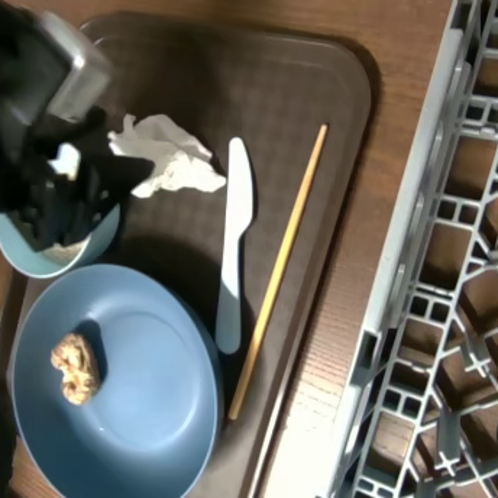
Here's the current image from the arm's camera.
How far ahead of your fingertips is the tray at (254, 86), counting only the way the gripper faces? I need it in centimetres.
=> 32.8
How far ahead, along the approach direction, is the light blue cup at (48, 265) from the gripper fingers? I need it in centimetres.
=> 30.2
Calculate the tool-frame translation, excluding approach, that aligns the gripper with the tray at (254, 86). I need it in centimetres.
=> 0.8 to the left / 4.1 up
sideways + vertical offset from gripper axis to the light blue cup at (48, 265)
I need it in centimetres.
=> 19.0 to the left / 10.7 down
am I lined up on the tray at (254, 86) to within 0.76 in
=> no
